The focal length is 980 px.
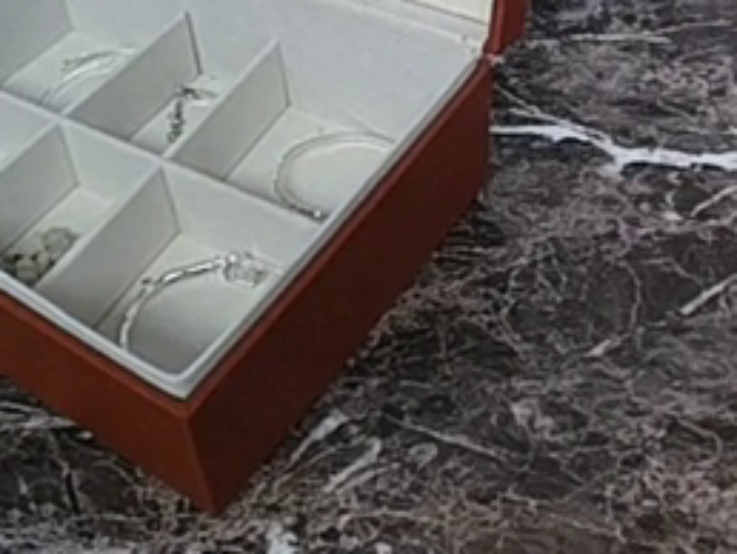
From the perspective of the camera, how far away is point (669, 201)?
372 millimetres

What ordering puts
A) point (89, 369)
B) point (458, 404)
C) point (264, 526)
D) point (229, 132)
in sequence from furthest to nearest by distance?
point (229, 132) → point (458, 404) → point (264, 526) → point (89, 369)

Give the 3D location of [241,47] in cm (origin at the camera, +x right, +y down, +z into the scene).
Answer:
(-5.2, -9.6, 40.1)

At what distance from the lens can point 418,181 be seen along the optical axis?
12.61 inches

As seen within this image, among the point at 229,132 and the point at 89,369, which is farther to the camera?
the point at 229,132

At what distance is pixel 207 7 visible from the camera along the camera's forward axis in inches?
15.64

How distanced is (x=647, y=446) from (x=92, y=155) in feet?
0.74

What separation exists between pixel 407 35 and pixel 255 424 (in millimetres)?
154

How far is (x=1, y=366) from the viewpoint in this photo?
0.32m

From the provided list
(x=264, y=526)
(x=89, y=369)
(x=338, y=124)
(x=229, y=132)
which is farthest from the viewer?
(x=338, y=124)

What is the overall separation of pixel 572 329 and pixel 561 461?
0.05 m

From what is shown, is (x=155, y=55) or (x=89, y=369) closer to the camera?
(x=89, y=369)

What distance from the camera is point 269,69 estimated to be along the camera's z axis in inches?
15.27

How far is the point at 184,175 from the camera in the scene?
337 mm

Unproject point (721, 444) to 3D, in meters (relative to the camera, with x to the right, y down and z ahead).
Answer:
(0.114, 0.054, 0.301)

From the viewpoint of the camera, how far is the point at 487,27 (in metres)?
0.35

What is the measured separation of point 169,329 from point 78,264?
0.133 ft

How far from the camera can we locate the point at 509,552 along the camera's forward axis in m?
0.28

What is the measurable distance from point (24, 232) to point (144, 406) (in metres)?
0.14

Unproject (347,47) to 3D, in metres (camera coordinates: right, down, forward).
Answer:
(-0.007, -0.088, 0.370)

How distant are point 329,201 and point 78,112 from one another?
10.4 cm

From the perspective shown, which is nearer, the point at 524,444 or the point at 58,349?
the point at 58,349

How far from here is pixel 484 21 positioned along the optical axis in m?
0.35
